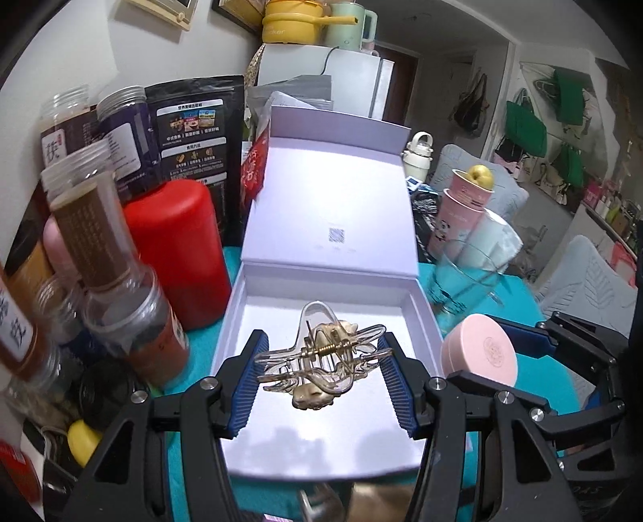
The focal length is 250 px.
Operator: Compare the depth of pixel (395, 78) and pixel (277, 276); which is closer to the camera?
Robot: Pixel (277, 276)
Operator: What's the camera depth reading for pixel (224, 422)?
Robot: About 62 millimetres
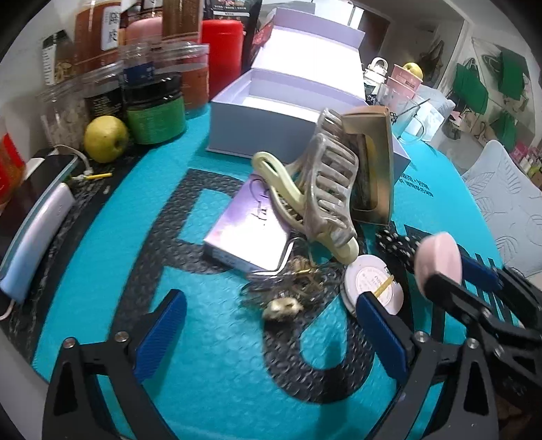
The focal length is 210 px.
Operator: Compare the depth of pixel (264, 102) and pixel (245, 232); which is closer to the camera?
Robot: Pixel (245, 232)
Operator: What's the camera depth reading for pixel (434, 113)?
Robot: About 390 millimetres
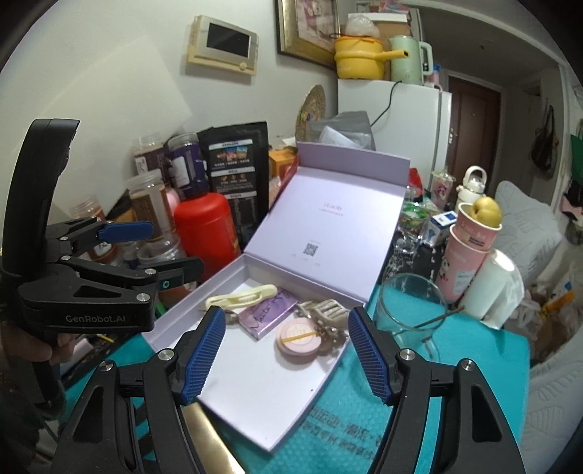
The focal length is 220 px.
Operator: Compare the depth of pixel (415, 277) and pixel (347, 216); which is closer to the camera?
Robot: Pixel (415, 277)
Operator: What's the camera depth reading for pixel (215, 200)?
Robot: About 348 millimetres
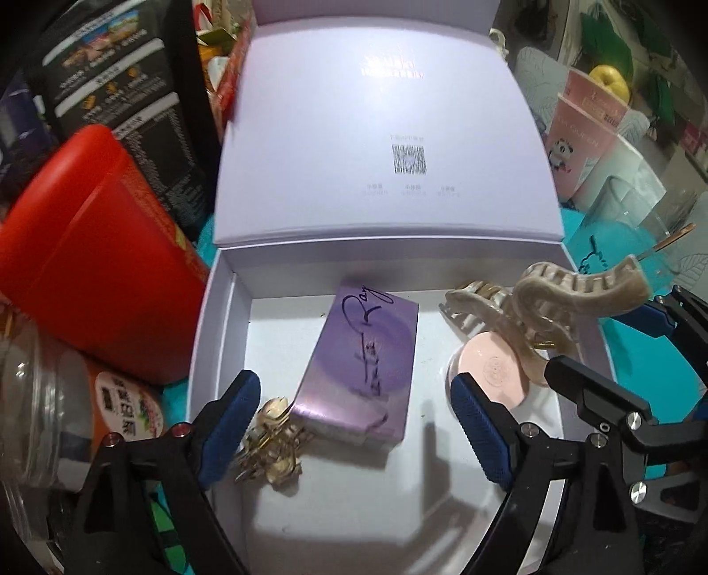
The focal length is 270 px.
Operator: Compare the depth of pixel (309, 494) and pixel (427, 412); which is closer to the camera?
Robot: Pixel (309, 494)
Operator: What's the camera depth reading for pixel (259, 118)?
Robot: About 135 millimetres
